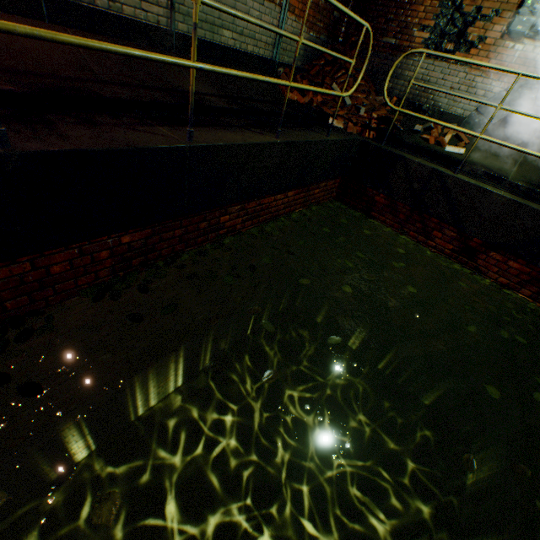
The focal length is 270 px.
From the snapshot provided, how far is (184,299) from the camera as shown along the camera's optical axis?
3.60m

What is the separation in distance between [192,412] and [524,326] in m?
5.73

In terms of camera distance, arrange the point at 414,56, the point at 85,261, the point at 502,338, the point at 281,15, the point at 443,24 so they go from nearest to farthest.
1. the point at 85,261
2. the point at 502,338
3. the point at 281,15
4. the point at 443,24
5. the point at 414,56

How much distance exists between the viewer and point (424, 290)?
198 inches

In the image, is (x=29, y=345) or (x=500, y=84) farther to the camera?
(x=500, y=84)

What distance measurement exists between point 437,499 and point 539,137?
22.1 ft

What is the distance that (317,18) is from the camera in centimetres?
557

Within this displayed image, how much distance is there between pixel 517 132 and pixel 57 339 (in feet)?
25.6

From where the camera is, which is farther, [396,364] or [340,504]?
[396,364]

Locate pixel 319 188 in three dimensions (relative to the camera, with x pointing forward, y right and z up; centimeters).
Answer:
(483, 88, 146)

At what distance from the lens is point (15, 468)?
297 centimetres

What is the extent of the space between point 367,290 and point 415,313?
3.28ft

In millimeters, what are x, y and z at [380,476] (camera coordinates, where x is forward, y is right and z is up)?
(5062, 2065, -3868)

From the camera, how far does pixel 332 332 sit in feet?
22.4

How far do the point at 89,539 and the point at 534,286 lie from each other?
7.17 meters

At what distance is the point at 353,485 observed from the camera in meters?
4.98

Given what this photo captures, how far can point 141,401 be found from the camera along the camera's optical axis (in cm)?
423

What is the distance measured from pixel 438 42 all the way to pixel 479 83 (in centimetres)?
117

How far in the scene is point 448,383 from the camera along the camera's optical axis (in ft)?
17.6

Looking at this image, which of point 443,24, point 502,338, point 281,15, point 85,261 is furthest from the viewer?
point 443,24

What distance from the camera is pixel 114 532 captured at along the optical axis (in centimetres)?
373

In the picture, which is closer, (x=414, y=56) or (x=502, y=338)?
(x=502, y=338)

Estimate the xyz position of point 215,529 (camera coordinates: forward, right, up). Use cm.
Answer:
(418, -84, -402)
